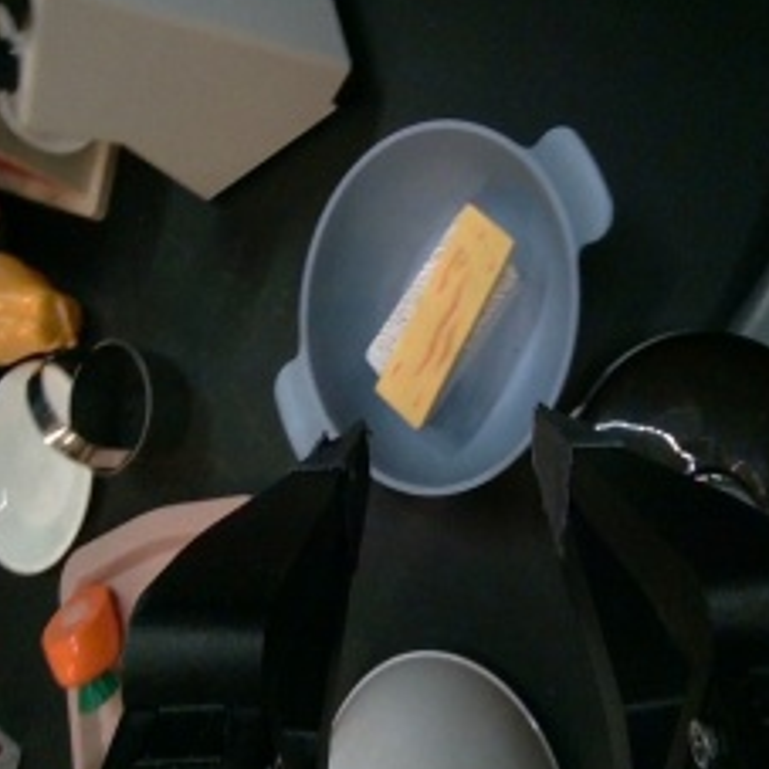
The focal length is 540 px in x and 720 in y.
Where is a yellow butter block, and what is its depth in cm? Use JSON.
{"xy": [448, 313], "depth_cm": 23.5}
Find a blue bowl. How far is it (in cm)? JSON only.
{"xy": [357, 269], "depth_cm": 26.0}
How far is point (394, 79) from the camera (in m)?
0.29
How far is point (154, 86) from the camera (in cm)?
23.7
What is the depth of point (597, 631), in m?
0.11
